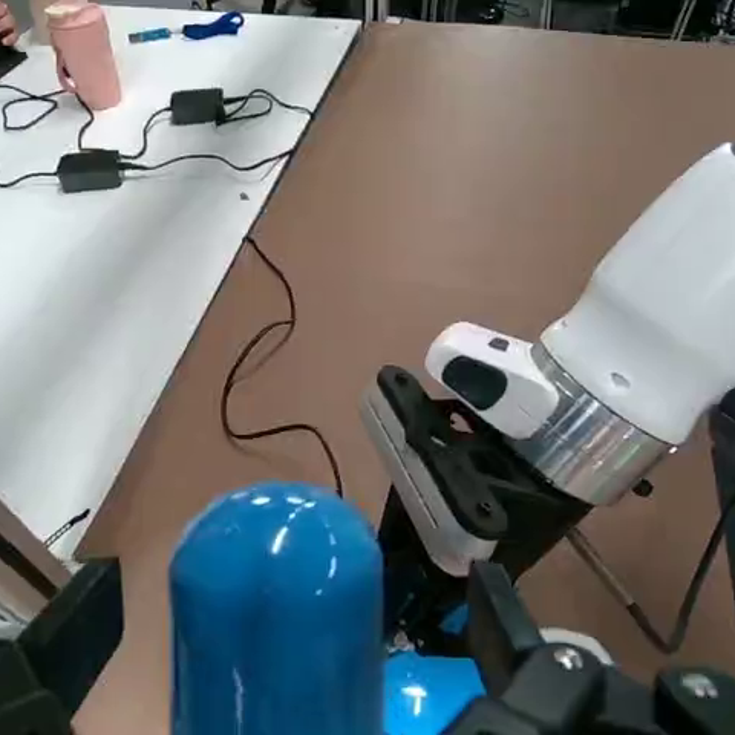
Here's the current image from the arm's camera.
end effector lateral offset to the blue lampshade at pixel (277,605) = 0.1 centimetres to the left.
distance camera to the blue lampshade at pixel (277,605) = 11.3 centimetres.
